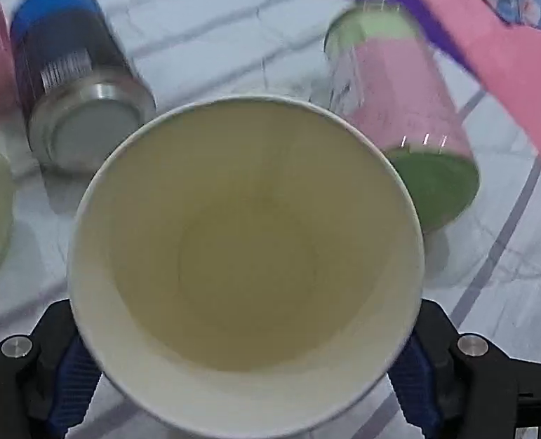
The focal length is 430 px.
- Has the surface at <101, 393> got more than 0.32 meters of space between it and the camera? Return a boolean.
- false
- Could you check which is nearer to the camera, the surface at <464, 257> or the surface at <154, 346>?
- the surface at <154, 346>
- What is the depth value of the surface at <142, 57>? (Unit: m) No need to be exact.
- Approximately 0.27 meters.
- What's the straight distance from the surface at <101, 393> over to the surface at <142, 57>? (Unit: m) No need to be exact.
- Best guess: 0.22 meters.
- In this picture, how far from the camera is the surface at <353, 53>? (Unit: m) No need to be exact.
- I'd say 0.22 meters.
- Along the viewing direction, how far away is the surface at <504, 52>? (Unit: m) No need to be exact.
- 0.68 meters.
